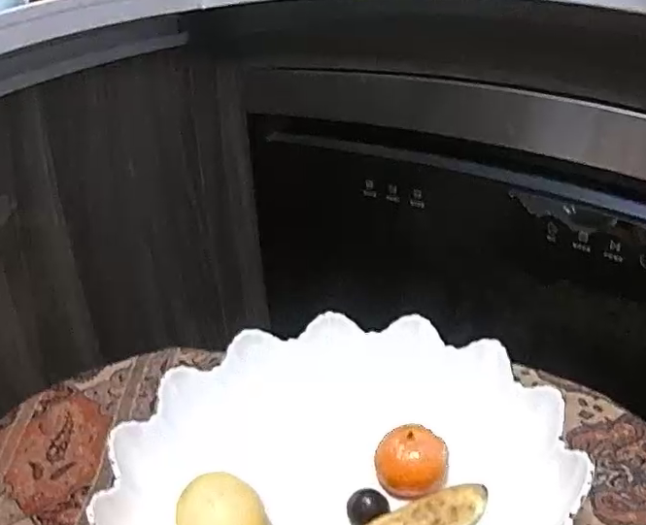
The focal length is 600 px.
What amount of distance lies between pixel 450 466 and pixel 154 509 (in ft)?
0.634

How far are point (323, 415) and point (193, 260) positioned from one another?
0.368 m

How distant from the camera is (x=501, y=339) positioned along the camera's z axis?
55.3 centimetres

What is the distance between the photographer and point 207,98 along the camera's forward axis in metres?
0.682

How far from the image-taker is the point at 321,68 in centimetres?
58.2

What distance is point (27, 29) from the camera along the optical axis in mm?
473

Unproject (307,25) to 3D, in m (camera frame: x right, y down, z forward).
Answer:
(-0.023, -0.239, 0.569)

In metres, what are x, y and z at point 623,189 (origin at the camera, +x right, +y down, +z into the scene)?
(0.229, -0.067, 0.427)

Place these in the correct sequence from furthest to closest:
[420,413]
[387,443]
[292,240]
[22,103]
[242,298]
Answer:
[242,298]
[292,240]
[22,103]
[420,413]
[387,443]

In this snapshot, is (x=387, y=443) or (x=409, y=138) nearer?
(x=387, y=443)

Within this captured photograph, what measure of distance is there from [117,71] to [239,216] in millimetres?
244

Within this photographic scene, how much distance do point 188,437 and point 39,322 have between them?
0.290 m

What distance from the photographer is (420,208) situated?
562 millimetres

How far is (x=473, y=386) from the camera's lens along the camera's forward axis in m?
0.392

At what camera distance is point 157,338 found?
0.712 m

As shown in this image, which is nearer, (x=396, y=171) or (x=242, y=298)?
(x=396, y=171)

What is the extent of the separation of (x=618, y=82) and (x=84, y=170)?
493 mm

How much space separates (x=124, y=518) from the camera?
310mm

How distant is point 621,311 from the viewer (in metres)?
0.456

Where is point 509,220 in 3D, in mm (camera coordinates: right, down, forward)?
(158, -40, 502)

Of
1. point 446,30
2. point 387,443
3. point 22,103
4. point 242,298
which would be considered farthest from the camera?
point 242,298

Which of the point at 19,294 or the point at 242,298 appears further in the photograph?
the point at 242,298

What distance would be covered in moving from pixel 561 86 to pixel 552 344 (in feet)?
0.771
